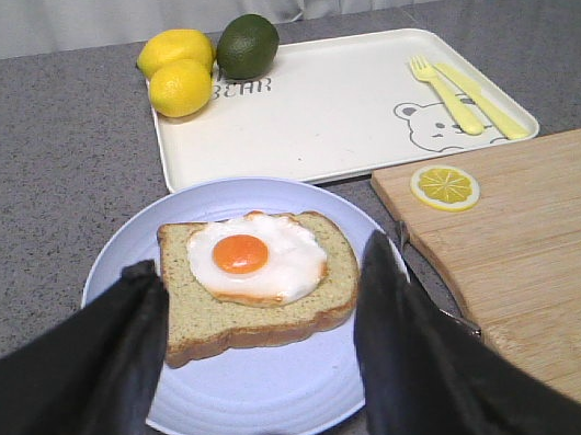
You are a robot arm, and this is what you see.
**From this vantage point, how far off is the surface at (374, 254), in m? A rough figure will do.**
I'd estimate 0.12 m.

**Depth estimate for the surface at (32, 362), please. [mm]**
About 76 mm from the camera.

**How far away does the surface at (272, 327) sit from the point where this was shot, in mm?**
The surface at (272, 327) sits about 361 mm away.

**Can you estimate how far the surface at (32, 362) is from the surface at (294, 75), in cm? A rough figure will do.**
roughly 60 cm

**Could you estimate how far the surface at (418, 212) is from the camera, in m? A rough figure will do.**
I'd estimate 0.45 m.

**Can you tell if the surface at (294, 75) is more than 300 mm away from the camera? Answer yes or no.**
Yes.

